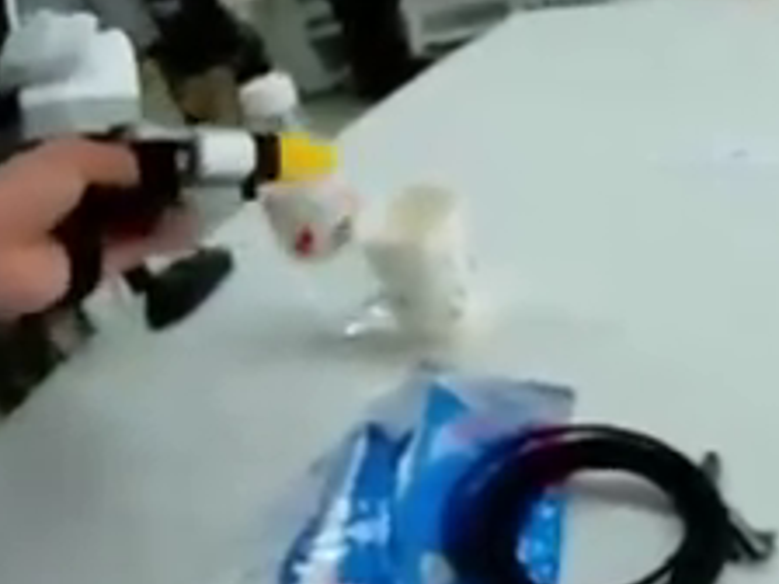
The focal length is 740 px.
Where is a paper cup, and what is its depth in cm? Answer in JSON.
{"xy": [412, 245], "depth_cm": 40.1}
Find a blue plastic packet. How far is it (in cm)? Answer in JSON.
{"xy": [342, 564], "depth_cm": 30.8}
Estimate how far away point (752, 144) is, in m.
0.54
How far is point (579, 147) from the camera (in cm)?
62.6
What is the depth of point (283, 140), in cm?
37.7
